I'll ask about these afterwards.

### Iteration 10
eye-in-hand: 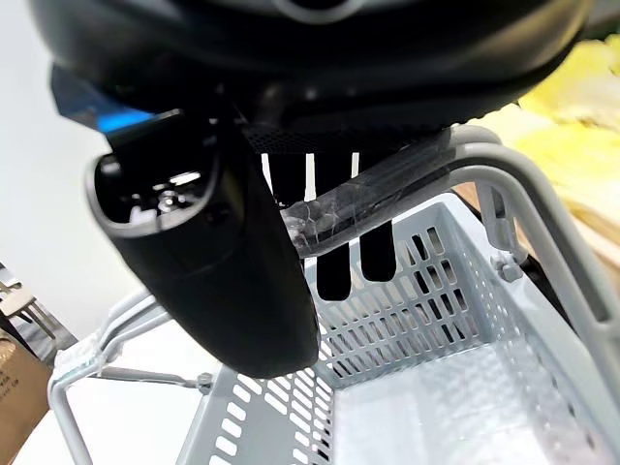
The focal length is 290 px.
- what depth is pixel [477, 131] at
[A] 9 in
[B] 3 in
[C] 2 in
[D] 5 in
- [B] 3 in

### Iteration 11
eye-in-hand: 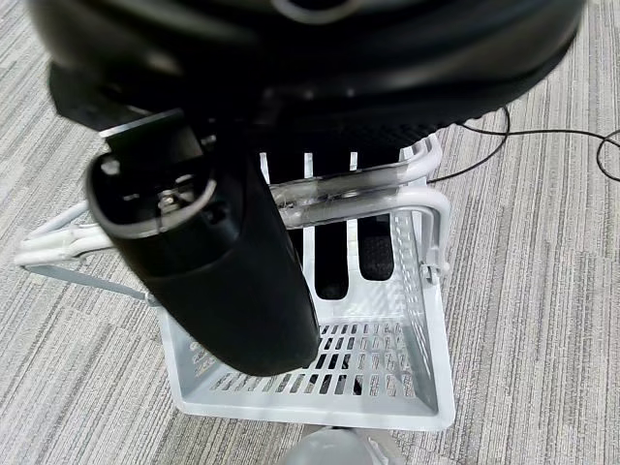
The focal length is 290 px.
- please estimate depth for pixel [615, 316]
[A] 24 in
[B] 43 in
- [A] 24 in
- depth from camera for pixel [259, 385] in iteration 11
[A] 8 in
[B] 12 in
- [B] 12 in
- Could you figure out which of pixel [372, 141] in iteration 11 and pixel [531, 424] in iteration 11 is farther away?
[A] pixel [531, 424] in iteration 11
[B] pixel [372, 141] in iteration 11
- [A] pixel [531, 424] in iteration 11
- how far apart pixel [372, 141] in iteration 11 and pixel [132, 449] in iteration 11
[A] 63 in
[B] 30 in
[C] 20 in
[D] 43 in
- [B] 30 in
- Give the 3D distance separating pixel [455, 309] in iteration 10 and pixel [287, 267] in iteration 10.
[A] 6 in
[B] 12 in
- [B] 12 in
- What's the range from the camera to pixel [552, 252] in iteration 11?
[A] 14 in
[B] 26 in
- [B] 26 in
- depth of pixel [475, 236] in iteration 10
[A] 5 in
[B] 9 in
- [B] 9 in
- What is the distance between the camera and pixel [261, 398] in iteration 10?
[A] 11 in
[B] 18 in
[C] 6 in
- [A] 11 in
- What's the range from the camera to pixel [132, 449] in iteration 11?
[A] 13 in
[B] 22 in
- [B] 22 in
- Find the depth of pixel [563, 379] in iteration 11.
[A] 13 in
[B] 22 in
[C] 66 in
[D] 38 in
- [B] 22 in
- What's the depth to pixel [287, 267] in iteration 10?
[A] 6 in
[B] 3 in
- [B] 3 in
